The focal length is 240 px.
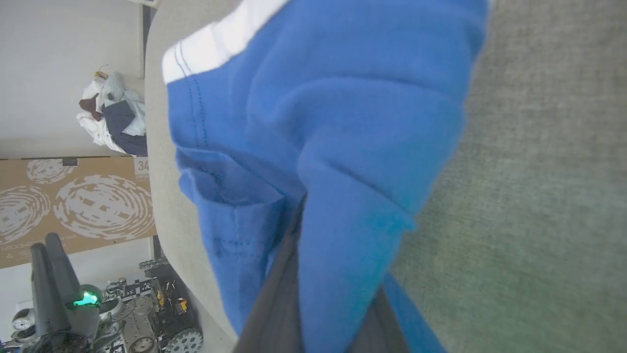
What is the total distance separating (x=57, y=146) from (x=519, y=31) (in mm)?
1717

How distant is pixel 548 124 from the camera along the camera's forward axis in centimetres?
8.2

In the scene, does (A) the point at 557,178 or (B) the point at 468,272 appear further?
(B) the point at 468,272

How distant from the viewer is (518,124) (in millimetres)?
87

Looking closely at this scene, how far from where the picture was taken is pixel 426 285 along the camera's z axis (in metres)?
0.11

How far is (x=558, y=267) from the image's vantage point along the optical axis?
83 mm

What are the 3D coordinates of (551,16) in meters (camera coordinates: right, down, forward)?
(0.083, -0.055, 0.079)

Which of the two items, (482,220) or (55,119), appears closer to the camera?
(482,220)

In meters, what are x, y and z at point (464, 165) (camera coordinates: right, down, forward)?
(0.063, -0.004, 0.100)

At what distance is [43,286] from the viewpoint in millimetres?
205

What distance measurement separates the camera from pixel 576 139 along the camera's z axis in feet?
0.25

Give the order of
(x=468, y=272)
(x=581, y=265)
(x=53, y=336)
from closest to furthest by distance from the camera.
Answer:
(x=581, y=265) < (x=468, y=272) < (x=53, y=336)

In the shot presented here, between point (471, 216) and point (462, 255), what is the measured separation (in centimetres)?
1.8

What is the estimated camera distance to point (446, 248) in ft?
0.35

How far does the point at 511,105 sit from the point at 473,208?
4.2cm

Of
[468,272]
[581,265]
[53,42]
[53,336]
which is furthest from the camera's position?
[53,42]

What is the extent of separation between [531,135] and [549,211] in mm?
28

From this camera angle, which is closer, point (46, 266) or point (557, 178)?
point (557, 178)

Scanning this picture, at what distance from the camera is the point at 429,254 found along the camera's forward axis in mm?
112

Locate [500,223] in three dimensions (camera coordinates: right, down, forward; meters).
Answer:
(0.073, 0.019, 0.093)

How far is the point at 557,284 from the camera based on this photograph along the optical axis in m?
0.08
